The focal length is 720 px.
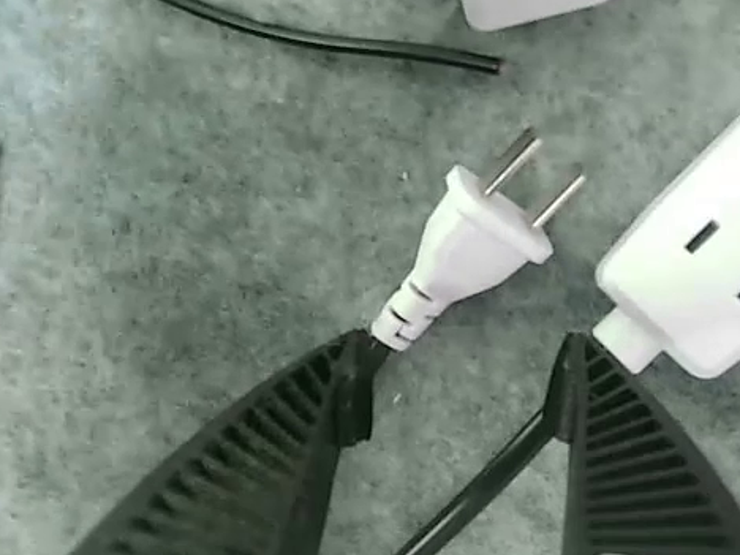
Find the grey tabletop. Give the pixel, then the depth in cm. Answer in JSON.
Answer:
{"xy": [146, 163], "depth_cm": 18.9}

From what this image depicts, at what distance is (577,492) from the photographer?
0.093 meters

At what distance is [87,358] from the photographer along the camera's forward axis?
0.626 ft

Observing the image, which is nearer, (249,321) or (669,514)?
(669,514)

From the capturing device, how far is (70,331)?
19.3 centimetres

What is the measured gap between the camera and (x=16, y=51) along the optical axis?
199 mm

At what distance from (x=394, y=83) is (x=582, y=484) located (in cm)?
11.2

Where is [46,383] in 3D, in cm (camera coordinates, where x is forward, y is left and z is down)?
(19.3, 8.3, 2.7)

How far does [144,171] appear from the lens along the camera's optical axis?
0.621ft

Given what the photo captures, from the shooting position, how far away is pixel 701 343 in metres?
0.132

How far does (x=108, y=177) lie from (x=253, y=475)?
0.120 metres

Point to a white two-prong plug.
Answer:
(479, 234)

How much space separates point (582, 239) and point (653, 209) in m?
0.028

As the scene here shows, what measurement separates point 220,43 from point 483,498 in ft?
0.422

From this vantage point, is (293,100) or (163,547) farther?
(293,100)

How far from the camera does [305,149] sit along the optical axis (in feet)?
0.589

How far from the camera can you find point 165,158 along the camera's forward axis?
18.8 centimetres

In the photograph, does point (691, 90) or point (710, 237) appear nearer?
point (710, 237)

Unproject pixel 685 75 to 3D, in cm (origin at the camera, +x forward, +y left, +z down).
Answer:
(15.9, -7.2, -4.6)
